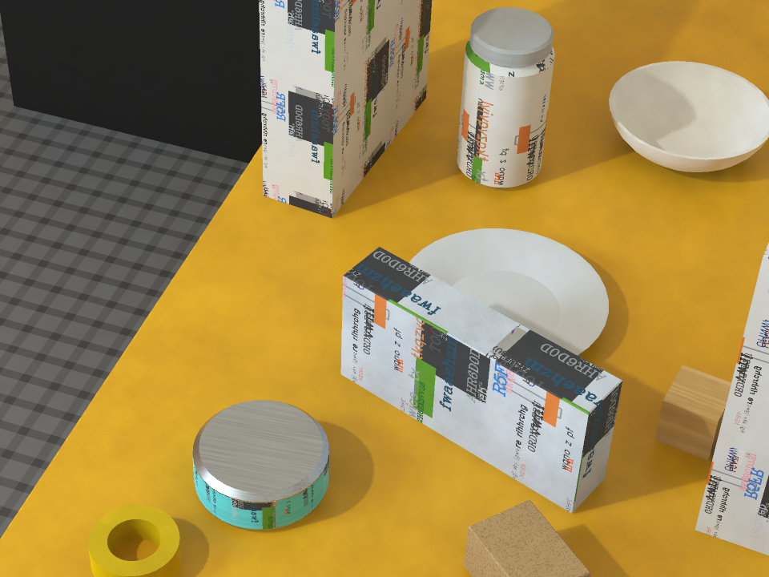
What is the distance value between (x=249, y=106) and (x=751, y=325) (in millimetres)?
1635

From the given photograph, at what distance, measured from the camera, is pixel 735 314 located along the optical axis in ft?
3.88

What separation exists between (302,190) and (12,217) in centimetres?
129.2

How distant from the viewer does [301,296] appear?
1183 millimetres

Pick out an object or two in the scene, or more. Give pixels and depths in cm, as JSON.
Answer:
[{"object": "box", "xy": [478, 377], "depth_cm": 103.0}, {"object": "bowl", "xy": [690, 115], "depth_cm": 135.2}]

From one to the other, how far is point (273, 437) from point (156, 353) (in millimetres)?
142

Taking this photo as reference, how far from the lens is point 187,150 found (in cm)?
257.0

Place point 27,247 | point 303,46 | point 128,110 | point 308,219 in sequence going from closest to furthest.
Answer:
point 303,46
point 308,219
point 27,247
point 128,110

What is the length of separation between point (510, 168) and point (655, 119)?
15.8 cm

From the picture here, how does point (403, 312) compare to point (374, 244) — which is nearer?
point (403, 312)

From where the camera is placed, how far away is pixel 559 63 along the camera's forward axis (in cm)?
140.8

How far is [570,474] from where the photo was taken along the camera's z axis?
3.350ft

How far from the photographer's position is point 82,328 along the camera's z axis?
7.452 ft

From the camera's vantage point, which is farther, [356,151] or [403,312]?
[356,151]

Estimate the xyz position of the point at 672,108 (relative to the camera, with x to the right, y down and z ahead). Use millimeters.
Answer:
(235, -147, 1353)

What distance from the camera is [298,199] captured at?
4.100ft

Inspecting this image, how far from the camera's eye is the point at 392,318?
3.461ft

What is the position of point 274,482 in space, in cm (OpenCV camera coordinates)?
(-6.7, 11.8, 100.8)
